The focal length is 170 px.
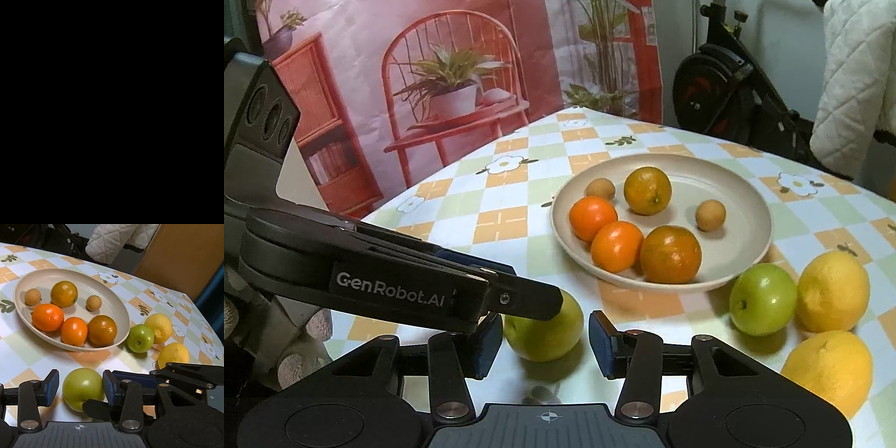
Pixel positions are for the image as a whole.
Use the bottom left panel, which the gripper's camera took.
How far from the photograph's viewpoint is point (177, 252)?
635mm

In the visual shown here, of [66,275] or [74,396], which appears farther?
[66,275]

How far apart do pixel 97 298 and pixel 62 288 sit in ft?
0.22

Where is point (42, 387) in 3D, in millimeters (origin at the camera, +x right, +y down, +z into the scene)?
(-46, 35, 106)

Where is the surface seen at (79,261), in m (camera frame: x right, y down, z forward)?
(-0.085, -0.212, 0.450)

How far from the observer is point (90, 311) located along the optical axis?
0.30 m

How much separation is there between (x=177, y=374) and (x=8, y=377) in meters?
0.19

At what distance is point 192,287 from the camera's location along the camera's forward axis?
2.349 feet

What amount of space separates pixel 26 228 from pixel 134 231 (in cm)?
74.4

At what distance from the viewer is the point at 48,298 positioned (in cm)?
27.1

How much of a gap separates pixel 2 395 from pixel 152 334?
24.2 centimetres

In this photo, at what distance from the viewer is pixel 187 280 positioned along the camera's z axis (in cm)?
70.1

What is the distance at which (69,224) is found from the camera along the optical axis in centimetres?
114.7

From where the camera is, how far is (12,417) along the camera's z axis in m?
0.14

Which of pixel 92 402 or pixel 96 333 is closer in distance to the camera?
pixel 92 402

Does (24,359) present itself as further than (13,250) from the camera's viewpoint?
No

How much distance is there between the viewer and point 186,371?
0.567 ft
